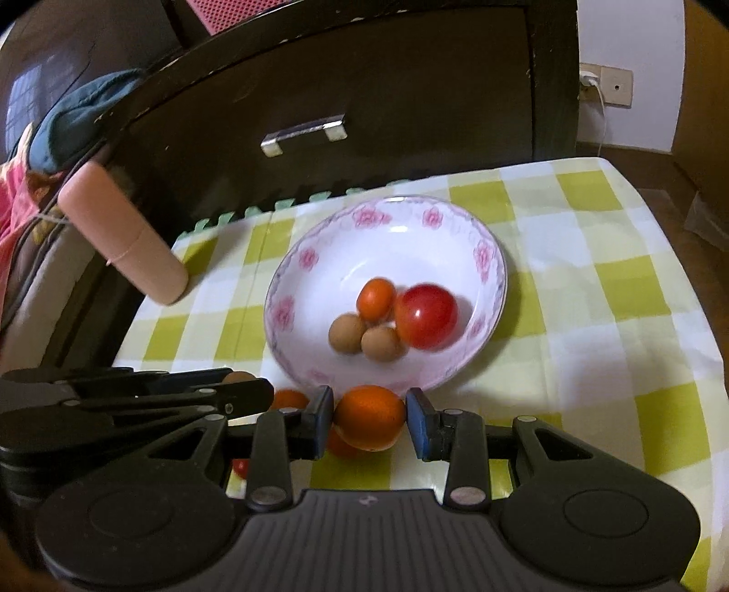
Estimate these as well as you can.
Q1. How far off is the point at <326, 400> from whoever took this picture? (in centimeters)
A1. 12.6

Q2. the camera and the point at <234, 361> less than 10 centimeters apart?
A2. No

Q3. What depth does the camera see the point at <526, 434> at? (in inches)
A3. 3.1

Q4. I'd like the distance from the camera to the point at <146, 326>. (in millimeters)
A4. 344

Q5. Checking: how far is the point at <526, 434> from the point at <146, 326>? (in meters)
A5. 0.406

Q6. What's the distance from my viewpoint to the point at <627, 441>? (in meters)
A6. 0.157

